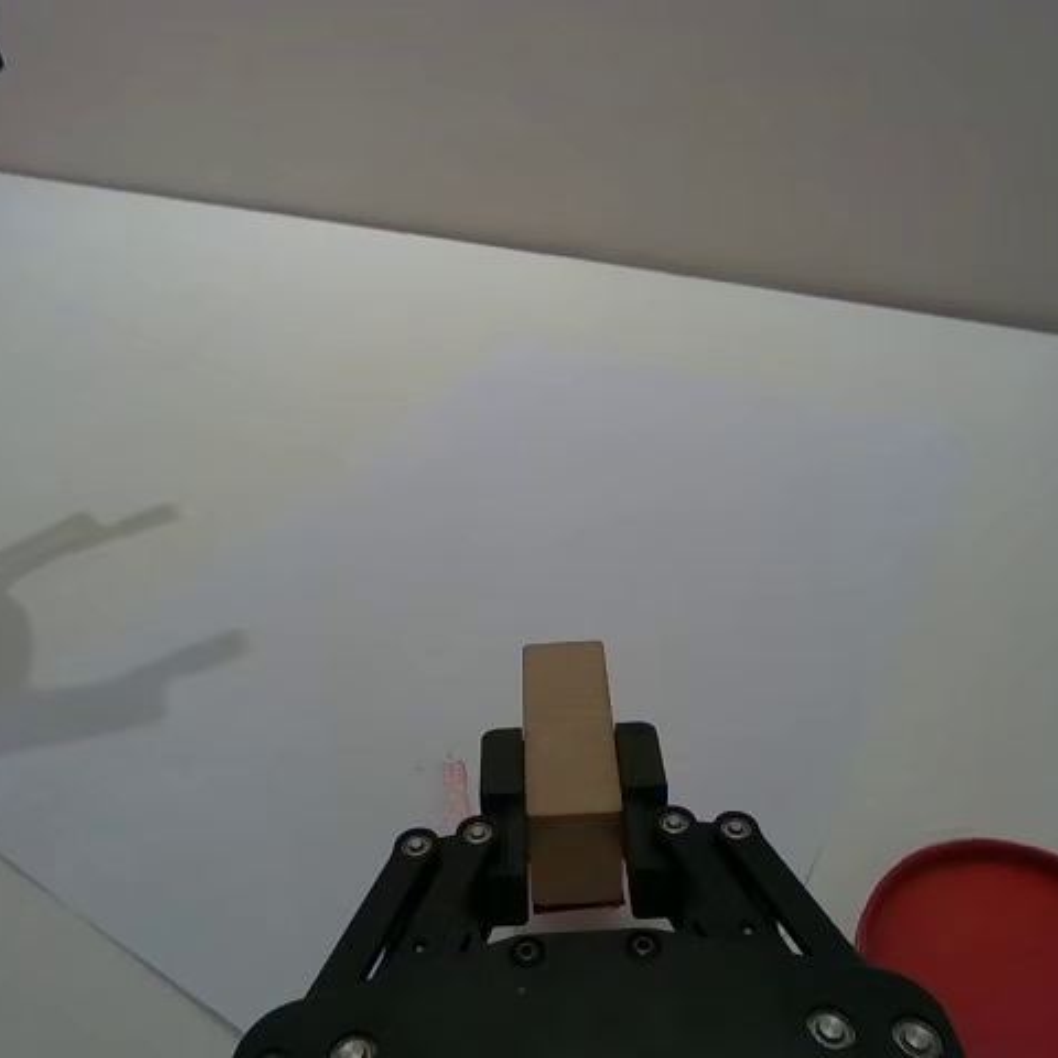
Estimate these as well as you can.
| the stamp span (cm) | 5.2 |
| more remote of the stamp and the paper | paper |
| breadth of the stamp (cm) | 1.7 |
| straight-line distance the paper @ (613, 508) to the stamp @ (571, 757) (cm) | 15.0 |
